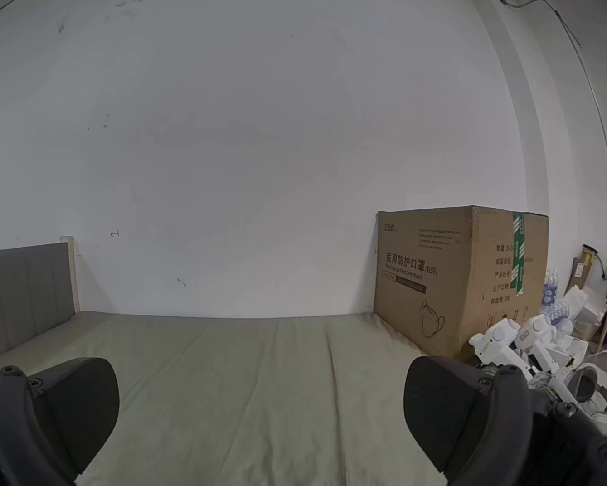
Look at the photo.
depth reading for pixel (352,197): 1.196 meters.
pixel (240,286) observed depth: 1.120 meters.
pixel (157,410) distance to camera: 0.437 meters.
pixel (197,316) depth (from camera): 1.089 meters.
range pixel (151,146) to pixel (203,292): 0.726 meters.
